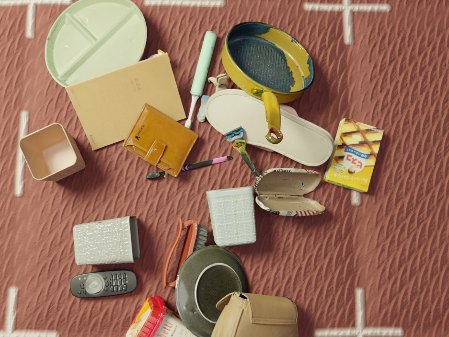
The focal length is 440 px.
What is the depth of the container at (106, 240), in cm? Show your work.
Edge pixels: (73, 240), (139, 241)
True size across the line of sight ≈ 13.0 cm
Apparent size = √((139 − 73)² + (241 − 240)²) = 66 px
Distance = focal length × true size ÷ apparent size = 440 × 13.0 ÷ 66 = 86.7 cm
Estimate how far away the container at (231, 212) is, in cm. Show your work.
Edge pixels: (231, 188), (231, 245)
True size across the line of sight ≈ 11.6 cm
Apparent size = 245 − 188 = 57 px
Distance = focal length × true size ÷ apparent size = 440 × 11.6 ÷ 57 = 89.5 cm
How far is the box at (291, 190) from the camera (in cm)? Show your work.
Edge pixels: (254, 185), (318, 185)
True size across the line of sight ≈ 12.5 cm
Apparent size = 318 − 254 = 64 px
Distance = focal length × true size ÷ apparent size = 440 × 12.5 ÷ 64 = 85.9 cm
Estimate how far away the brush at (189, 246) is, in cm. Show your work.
Edge pixels: (194, 220), (172, 287)
True size across the line of sight ≈ 14.2 cm
Apparent size = √((194 − 172)² + (287 − 220)²) = 71 px
Distance = focal length × true size ÷ apparent size = 440 × 14.2 ÷ 71 = 88.0 cm
